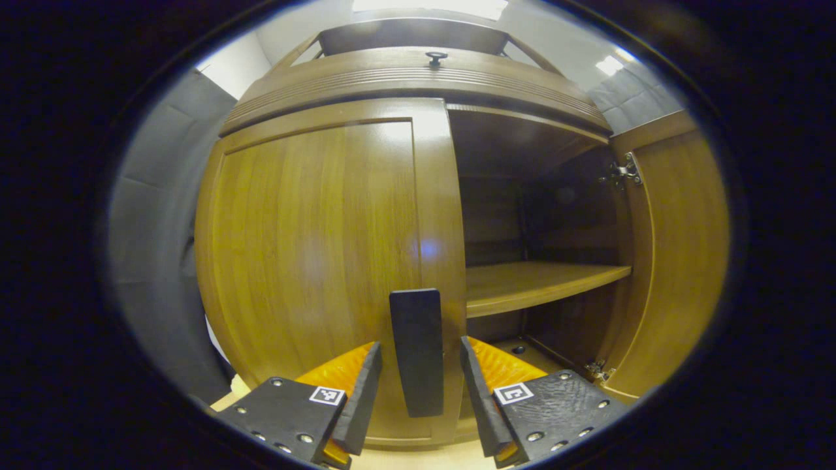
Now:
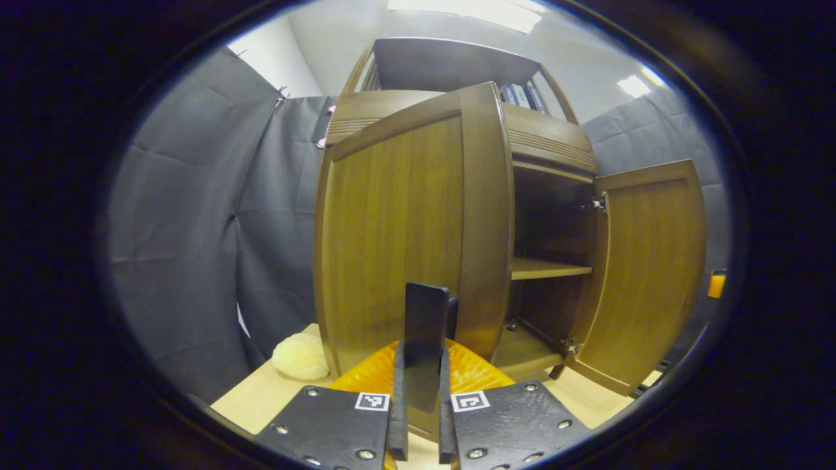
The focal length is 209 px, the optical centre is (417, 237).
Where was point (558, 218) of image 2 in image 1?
[568, 201]
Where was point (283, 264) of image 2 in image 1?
hidden
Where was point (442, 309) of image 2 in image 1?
moved
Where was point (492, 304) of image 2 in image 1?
moved
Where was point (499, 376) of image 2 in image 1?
on the gripper
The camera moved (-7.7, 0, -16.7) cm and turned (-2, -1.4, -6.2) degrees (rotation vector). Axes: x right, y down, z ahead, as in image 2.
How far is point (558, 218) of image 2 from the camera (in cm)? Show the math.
In image 1: (568, 201)
Lens distortion: too large to triangulate
Depth ≈ 50.6 cm
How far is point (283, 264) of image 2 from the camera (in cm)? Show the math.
In image 1: hidden, so can't triangulate
Depth ≈ 81.4 cm
